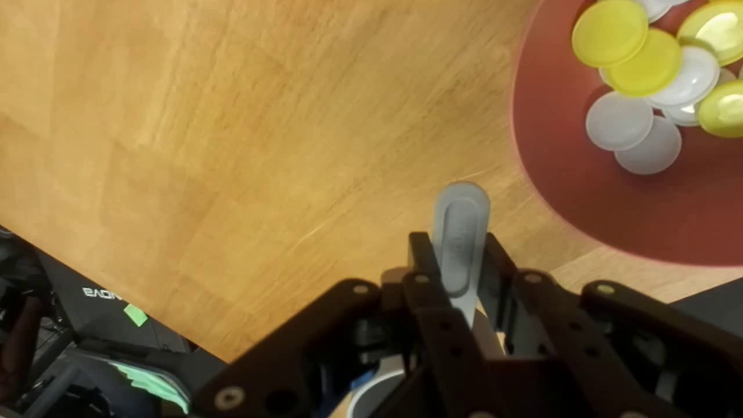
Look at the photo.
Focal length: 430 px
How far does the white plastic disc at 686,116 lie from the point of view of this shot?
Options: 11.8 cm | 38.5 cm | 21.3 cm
21.3 cm
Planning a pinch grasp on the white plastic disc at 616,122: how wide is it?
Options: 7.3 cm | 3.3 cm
3.3 cm
